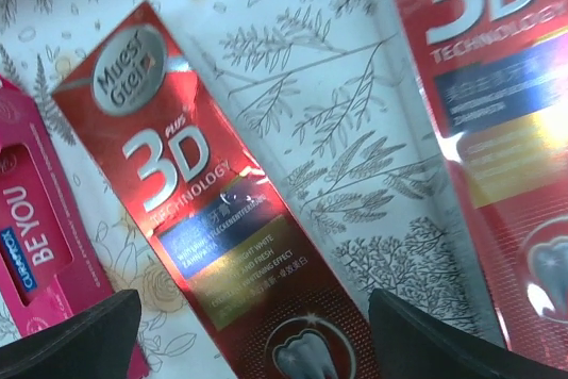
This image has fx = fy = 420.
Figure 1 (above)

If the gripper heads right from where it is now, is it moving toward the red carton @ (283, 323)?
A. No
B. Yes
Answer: B
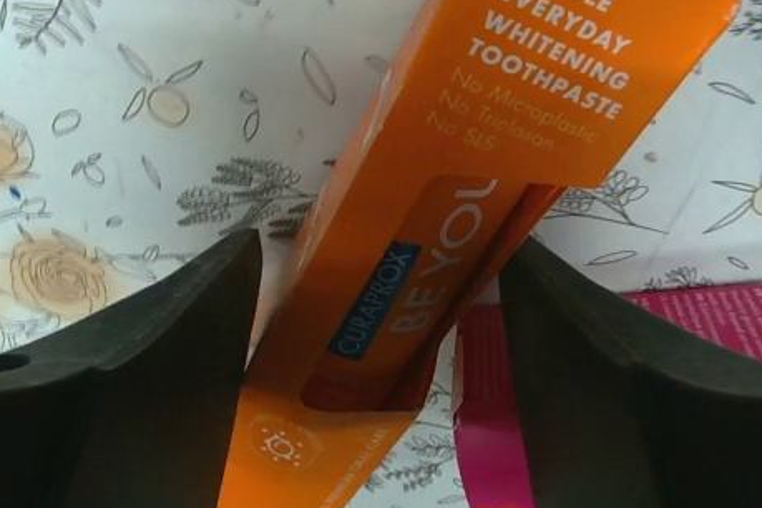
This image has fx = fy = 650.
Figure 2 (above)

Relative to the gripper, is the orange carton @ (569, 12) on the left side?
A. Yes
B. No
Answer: B
